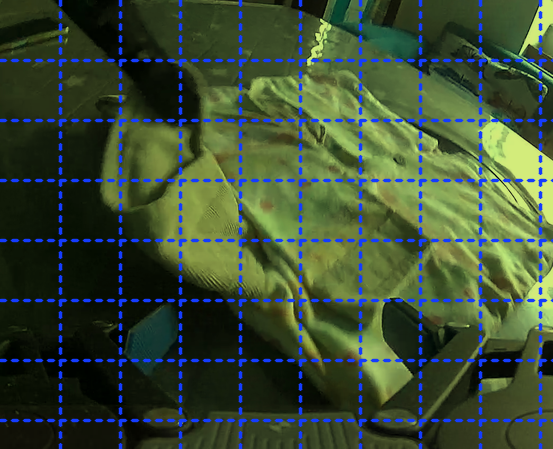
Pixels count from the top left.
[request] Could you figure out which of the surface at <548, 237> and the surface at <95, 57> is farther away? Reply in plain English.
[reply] That's the surface at <95, 57>.
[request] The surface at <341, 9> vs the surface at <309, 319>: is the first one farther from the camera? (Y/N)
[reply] Y.
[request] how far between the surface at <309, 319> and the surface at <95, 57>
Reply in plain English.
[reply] roughly 14.6 in
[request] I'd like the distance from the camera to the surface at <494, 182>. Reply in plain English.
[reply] Somewhere near 15.3 in.
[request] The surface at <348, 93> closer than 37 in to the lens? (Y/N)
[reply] Y.
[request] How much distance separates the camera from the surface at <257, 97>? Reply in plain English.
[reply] Maybe 14.1 in.
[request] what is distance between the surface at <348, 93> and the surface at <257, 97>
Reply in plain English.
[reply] Estimated: 5.5 in.
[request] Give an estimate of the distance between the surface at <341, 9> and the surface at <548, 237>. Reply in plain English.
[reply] It comes to 135.7 in.
